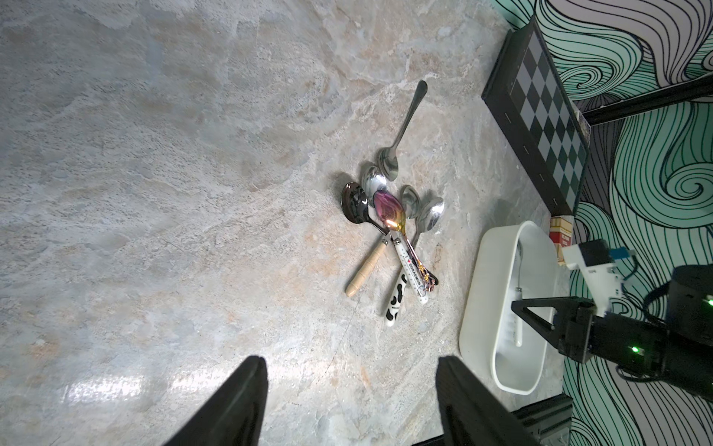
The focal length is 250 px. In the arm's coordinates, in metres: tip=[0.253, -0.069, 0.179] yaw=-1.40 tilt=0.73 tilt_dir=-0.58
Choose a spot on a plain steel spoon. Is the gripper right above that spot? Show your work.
Plain steel spoon: at (387, 155)
Spot straight below the gripper: (259, 290)
Offset right in the picture ≈ 0.154 m
Offset up in the picture ≈ 0.146 m
Picture right, in the arm's axes = (cos(yaw), sin(yaw)) = (cos(-1.40), sin(-1.40)) = (0.170, -0.985)
Picture up, in the arm's axes = (-sin(yaw), cos(yaw)) = (0.985, 0.170)
Move = offset right × picture right + offset up × picture up = 0.154 × (0.170, -0.985) + 0.146 × (0.985, 0.170) = (0.170, -0.127) m
New position = tip + move = (0.253, -0.069) + (0.170, -0.127) = (0.423, -0.196) m
Length of the move = √(0.170² + (-0.127)²) = 0.212 m
Lined up (within 0.02 m)? 0.212 ≥ 0.02, so no
